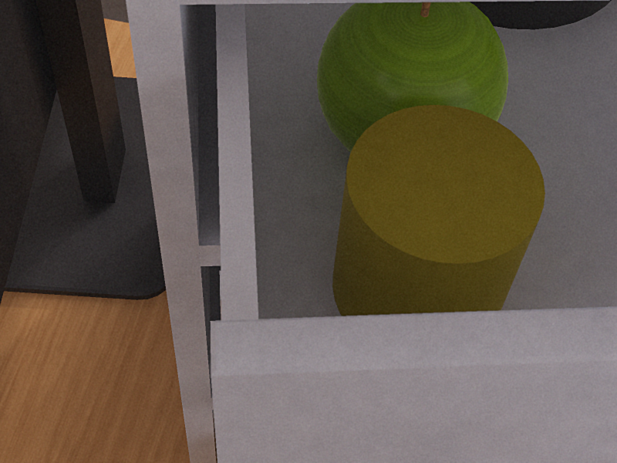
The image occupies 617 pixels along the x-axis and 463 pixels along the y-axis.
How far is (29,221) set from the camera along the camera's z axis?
0.76m

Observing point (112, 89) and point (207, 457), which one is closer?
point (207, 457)

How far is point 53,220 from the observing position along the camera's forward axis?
2.505 feet

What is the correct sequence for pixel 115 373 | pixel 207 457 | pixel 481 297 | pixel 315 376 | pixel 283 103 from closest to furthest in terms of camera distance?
pixel 315 376 → pixel 481 297 → pixel 283 103 → pixel 207 457 → pixel 115 373

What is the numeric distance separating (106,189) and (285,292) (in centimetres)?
47.5

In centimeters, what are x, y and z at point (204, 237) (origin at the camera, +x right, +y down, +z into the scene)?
(-3.5, 0.2, 32.8)

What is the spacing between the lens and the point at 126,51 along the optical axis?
2.900ft

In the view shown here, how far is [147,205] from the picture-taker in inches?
30.54

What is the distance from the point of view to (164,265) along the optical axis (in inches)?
13.12

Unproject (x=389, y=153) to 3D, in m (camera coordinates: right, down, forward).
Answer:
(0.023, -0.022, 0.275)

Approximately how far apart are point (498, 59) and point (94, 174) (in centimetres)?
49.1

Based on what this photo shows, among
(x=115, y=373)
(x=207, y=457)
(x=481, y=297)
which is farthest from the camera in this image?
(x=115, y=373)

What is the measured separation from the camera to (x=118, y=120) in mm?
766

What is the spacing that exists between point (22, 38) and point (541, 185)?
40.7cm

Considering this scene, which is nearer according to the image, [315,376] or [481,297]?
[315,376]

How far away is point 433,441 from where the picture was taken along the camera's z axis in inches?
8.67

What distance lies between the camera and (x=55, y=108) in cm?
82.8

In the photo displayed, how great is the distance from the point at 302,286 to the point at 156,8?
0.365ft

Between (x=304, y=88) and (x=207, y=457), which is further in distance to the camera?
(x=207, y=457)

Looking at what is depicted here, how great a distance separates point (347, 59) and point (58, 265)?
48.5 cm

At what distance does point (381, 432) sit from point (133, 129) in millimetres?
641

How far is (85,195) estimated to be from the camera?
0.77m

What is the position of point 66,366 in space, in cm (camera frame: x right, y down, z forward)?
(-17.5, 9.8, 70.4)
